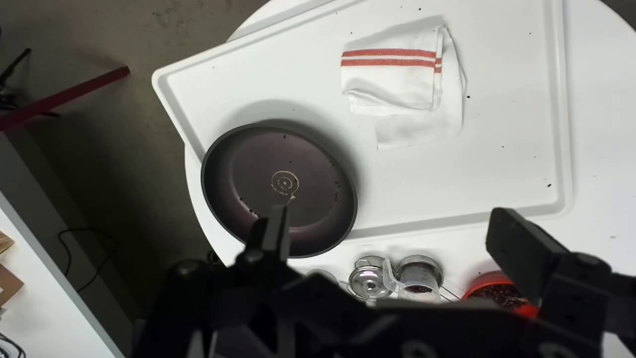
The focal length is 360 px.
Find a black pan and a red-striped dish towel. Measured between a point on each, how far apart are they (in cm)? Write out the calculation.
Black pan: pixel (268, 168), depth ≈ 73.5 cm
Red-striped dish towel: pixel (400, 68), depth ≈ 55.2 cm
Gap across the image ≈ 26.8 cm
Depth gap = 73.5 - 55.2 = 18.3 cm
Total distance = √(gap across the image² + depth gap²) = √(26.8² + 18.3²) = 32.5 cm
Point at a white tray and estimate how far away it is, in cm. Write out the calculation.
Position in the image: (434, 185)
Edges: (176, 128), (566, 107)
Apparent span = √((566 - 176)² + (128 - 107)²) = 391 px
True span ≈ 66.9 cm
Depth = focal length × true span / apparent span = 360 × 66.9 / 391 = 61.6 cm
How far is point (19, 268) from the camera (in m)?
1.008
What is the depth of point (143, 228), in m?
2.021
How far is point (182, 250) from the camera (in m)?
2.058
